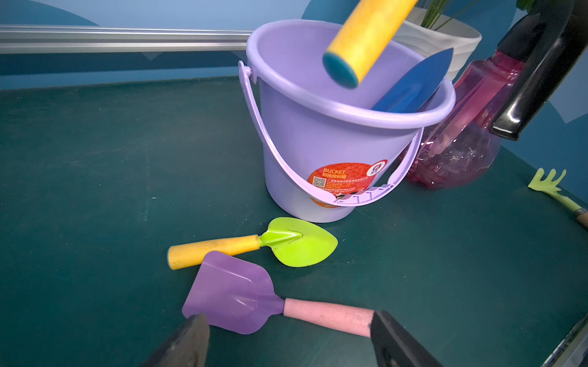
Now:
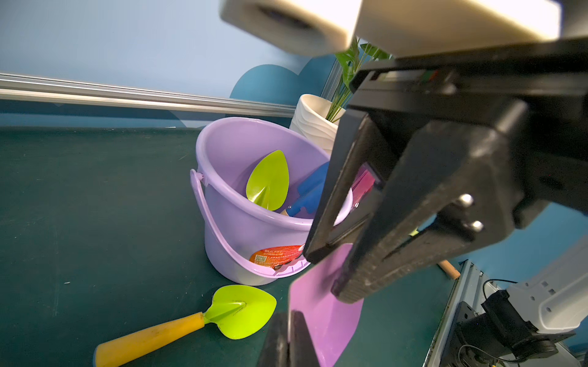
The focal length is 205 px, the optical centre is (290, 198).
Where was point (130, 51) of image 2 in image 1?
out of view
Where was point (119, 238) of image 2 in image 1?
[193, 167]
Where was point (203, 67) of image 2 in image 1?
out of view
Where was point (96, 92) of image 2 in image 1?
[174, 39]
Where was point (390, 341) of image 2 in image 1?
[493, 317]
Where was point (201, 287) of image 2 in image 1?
[260, 216]
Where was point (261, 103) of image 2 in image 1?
hidden
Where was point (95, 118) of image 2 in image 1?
[177, 69]
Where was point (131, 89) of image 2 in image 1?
[202, 31]
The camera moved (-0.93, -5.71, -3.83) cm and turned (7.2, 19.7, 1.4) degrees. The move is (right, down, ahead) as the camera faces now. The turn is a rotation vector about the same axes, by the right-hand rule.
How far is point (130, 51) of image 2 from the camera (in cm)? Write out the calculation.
In image 1: out of view, so can't triangulate
Depth ≈ 39.8 cm
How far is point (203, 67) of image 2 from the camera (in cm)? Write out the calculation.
In image 1: out of view, so can't triangulate
Depth ≈ 49.0 cm
